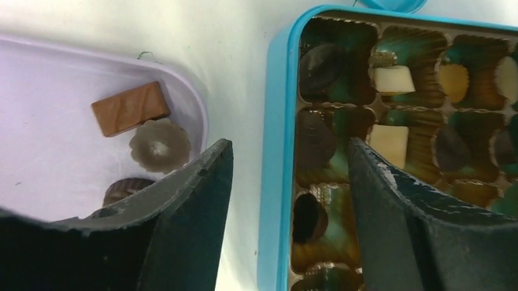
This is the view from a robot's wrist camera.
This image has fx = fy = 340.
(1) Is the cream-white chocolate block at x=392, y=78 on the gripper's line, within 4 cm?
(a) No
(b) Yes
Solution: (a) No
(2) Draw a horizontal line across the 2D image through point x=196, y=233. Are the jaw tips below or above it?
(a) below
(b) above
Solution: (b) above
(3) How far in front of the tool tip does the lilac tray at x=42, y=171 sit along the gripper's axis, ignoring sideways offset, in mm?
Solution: 6 mm.
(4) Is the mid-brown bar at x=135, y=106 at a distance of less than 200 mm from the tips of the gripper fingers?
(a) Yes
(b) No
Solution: (a) Yes
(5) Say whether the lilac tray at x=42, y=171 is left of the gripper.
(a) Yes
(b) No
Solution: (a) Yes
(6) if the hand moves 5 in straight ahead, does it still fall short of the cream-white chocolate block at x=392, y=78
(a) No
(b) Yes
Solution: (a) No
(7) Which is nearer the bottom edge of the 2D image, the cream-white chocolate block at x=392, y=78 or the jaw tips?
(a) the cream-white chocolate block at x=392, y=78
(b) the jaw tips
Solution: (b) the jaw tips
